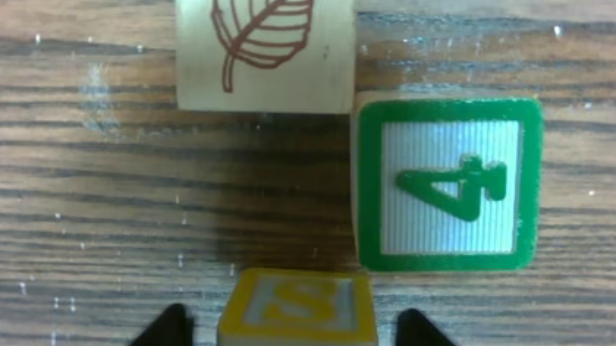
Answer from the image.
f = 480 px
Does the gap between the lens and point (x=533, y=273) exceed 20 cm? no
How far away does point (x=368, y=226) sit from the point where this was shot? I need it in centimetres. Depth: 8.0 cm.
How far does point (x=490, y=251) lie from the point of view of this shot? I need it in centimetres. About 8.0 cm.
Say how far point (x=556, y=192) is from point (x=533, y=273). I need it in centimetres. Close to 2.0 cm.
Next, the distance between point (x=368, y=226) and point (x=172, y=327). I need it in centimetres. Estimated: 3.8 cm.
